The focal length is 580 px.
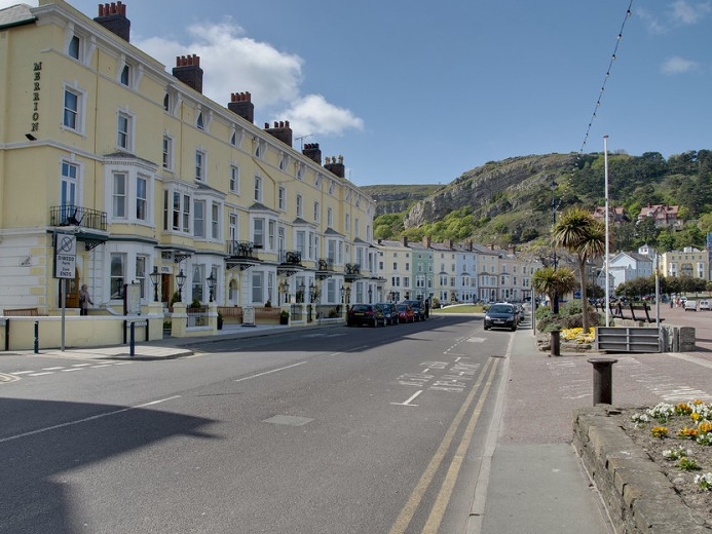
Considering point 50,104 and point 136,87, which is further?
point 136,87

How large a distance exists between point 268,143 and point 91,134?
17564 mm

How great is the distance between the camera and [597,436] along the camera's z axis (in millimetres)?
5609

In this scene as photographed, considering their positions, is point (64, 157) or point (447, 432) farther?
point (64, 157)

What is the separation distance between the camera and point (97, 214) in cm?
2434

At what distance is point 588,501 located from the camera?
5240mm

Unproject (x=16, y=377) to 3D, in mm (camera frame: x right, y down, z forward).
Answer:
(-7403, 2411, 12609)

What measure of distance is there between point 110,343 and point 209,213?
1374cm

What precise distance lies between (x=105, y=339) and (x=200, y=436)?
14869 millimetres

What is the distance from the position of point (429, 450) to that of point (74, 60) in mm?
23245

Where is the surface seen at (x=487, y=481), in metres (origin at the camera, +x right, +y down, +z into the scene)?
(1.34, 2.19, 5.93)

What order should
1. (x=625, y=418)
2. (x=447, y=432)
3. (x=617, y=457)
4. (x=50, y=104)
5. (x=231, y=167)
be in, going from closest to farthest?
(x=617, y=457) → (x=625, y=418) → (x=447, y=432) → (x=50, y=104) → (x=231, y=167)

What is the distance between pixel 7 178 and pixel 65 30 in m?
6.36

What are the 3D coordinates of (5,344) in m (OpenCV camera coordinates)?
(-11.76, 2.60, 19.38)

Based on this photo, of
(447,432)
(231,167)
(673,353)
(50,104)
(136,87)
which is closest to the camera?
(447,432)

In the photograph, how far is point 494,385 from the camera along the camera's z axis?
1338cm

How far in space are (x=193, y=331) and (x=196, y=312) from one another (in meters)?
2.68

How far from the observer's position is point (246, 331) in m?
29.4

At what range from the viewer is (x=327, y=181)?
53.9 m

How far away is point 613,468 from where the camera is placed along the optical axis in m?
4.64

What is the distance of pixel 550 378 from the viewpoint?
13.6 meters

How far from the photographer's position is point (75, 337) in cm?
1994

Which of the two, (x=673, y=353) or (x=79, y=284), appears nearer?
(x=673, y=353)
